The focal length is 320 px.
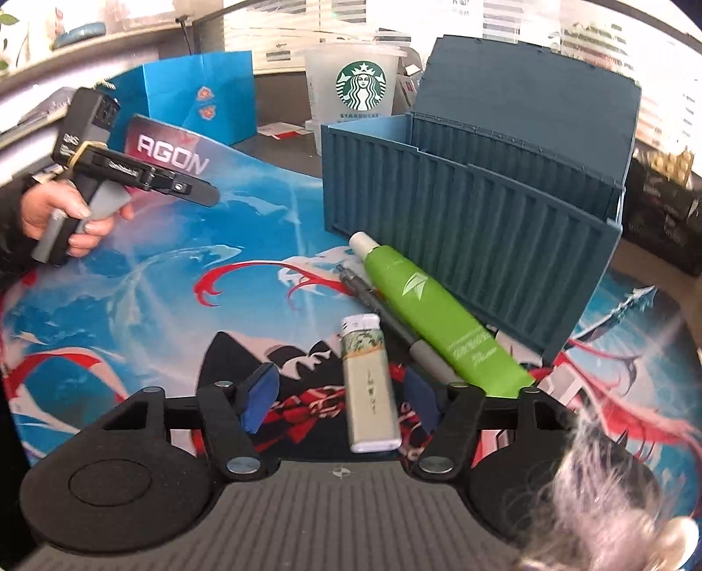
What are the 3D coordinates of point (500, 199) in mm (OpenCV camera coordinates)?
(86, -49, 155)

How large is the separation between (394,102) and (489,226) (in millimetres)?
443

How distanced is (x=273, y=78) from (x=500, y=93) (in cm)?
61.9

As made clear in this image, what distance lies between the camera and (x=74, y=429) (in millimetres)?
131

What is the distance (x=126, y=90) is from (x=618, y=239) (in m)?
0.596

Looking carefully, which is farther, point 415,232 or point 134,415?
point 415,232

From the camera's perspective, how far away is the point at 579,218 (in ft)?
0.404

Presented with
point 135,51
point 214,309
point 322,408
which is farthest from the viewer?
point 135,51

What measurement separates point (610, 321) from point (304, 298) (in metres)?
0.241

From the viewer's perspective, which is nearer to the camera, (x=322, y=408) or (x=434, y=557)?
(x=434, y=557)

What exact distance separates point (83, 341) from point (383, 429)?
21.2 centimetres

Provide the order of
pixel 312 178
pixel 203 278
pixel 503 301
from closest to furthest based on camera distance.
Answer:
1. pixel 503 301
2. pixel 203 278
3. pixel 312 178

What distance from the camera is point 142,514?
1.44 inches

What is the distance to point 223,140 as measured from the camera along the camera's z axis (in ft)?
1.789

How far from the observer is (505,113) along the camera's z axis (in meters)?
0.221

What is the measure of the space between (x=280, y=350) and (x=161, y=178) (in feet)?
0.558

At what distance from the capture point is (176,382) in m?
0.165

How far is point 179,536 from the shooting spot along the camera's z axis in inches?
1.36

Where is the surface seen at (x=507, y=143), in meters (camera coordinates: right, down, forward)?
(0.139, -0.122, 0.224)

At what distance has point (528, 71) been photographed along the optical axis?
0.652 feet

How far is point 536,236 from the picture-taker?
147 millimetres

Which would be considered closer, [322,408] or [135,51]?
[322,408]

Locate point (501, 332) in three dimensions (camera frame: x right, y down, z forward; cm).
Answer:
(10.4, 2.6, 19.1)
